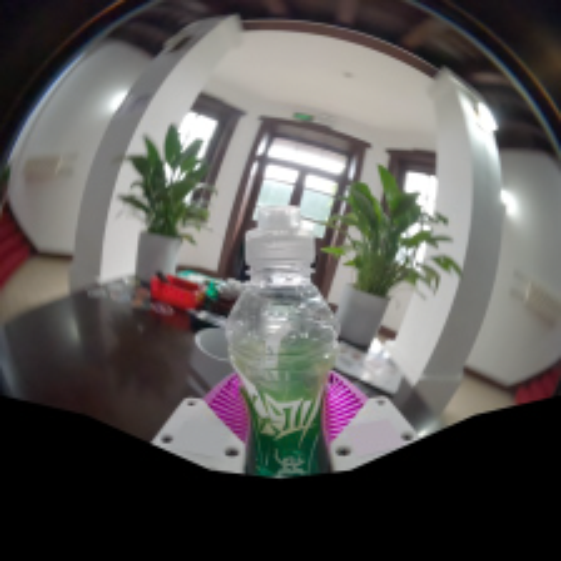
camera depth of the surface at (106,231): 978 mm.
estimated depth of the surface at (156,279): 513 mm.
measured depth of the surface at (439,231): 1127 mm.
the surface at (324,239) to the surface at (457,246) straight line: 2650 mm.
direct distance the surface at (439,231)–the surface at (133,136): 1994 mm.
